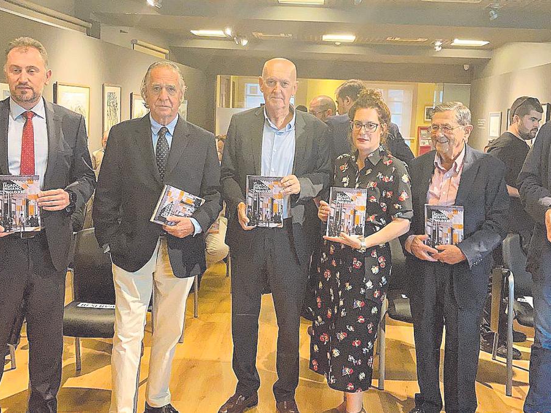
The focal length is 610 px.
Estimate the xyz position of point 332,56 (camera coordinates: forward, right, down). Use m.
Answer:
(12.64, 1.18, -3.12)

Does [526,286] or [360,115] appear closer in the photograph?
[360,115]

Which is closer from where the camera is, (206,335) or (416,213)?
(416,213)

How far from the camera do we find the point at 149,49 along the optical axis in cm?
1062

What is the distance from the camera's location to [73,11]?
8346mm

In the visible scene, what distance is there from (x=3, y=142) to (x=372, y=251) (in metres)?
1.82

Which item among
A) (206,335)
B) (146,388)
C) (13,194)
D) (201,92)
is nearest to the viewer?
(13,194)

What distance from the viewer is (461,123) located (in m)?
3.03

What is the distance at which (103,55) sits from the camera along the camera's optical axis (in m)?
8.07

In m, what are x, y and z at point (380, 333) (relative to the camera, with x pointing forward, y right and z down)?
(3.83, 0.66, 0.80)

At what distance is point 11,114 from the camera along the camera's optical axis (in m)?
2.87

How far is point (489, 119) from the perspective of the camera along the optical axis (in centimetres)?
1153

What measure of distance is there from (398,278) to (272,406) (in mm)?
1212

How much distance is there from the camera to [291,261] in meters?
3.21

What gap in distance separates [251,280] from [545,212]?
1.50 m

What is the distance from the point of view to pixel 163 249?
3035 mm

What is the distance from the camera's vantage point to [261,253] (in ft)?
10.5

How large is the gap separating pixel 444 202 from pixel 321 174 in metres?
0.65

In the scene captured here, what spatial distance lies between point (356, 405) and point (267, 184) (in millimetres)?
1302

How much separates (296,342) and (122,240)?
43.2 inches

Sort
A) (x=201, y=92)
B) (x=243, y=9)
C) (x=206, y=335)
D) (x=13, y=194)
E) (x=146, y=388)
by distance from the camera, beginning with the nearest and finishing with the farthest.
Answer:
(x=13, y=194) < (x=146, y=388) < (x=206, y=335) < (x=243, y=9) < (x=201, y=92)

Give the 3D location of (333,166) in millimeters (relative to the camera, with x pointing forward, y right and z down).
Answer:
(3311, 316, -217)
